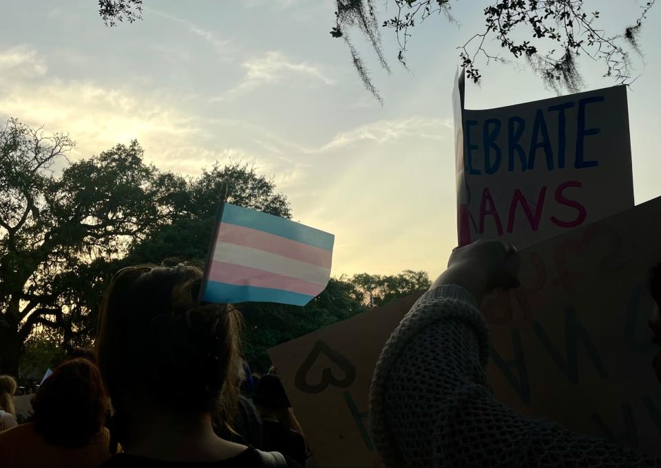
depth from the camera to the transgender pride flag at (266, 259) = 135.1 cm
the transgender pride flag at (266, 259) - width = 17.2 cm
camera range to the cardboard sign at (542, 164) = 144.7 cm
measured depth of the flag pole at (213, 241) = 126.9 cm
